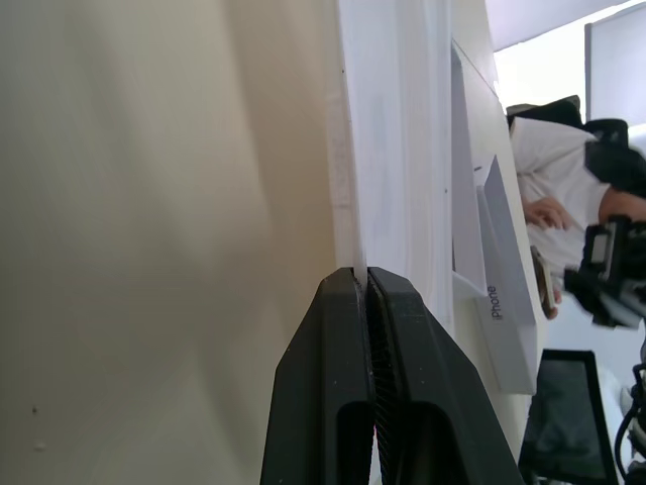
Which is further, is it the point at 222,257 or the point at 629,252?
the point at 629,252

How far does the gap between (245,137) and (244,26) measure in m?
0.041

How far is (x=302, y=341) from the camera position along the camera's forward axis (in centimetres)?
7.0

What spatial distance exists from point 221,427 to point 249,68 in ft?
0.375

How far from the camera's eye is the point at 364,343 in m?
0.066

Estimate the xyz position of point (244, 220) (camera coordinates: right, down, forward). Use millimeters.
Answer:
(-25, -8, 124)

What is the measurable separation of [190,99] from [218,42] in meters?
0.026

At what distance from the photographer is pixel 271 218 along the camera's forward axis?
13.3 centimetres

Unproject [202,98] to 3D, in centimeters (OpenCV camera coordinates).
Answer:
(-3.6, -4.4, 11.7)

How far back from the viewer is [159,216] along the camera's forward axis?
0.101 metres

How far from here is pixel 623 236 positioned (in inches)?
10.39

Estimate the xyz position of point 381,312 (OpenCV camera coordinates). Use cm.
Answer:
(1.1, 1.2, 7.4)

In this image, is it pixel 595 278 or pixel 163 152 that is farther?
pixel 595 278

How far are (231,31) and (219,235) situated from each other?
0.230 ft

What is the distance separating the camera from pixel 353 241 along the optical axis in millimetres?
89

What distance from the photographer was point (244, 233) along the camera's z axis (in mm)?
123

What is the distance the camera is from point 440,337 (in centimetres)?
7.0

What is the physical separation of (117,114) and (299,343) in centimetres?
7.2

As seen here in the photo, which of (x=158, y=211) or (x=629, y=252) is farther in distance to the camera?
(x=629, y=252)

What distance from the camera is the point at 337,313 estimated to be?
72 millimetres

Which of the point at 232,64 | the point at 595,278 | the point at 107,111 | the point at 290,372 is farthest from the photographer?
the point at 595,278

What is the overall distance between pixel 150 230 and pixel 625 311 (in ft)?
0.918

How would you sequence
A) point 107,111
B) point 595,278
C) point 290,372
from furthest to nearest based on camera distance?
point 595,278 → point 107,111 → point 290,372
